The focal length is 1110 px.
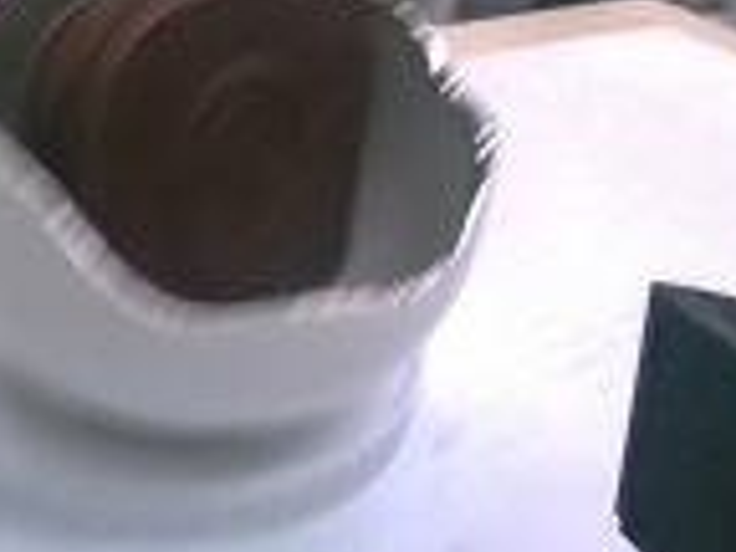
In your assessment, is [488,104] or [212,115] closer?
[212,115]

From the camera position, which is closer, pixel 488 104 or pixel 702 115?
pixel 488 104

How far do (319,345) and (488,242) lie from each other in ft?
0.657

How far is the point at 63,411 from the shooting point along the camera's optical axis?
270mm

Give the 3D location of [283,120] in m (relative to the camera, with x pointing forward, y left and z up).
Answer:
(0.270, 0.021, 0.037)

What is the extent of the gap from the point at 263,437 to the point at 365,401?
1.42 inches

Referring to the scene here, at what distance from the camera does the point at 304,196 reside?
0.279m

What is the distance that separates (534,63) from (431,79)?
32.7 centimetres

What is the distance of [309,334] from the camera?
0.750 feet

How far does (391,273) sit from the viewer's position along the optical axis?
0.288 metres

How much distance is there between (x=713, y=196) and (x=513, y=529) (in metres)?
0.255

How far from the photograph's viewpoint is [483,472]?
31.0 centimetres

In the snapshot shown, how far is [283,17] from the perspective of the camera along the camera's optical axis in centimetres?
26.9

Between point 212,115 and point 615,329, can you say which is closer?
point 212,115

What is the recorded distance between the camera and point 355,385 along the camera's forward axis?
25.5 centimetres

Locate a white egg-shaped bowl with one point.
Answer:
[186,283]

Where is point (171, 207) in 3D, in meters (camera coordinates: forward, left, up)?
(0.246, 0.044, 0.015)

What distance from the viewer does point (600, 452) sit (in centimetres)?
33.2
